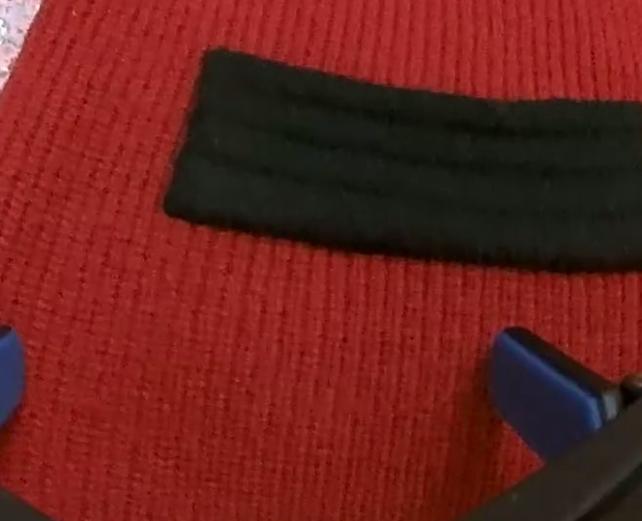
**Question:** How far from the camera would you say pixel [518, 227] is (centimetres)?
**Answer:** 17 cm

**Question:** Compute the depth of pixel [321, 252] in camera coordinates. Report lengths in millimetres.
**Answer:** 168 mm

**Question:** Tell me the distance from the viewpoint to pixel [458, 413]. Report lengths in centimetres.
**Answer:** 16 cm

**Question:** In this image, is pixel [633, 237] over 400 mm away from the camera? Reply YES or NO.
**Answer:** NO

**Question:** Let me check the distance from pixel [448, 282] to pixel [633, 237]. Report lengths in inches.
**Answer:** 2 in

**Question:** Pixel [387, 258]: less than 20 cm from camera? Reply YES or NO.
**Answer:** YES

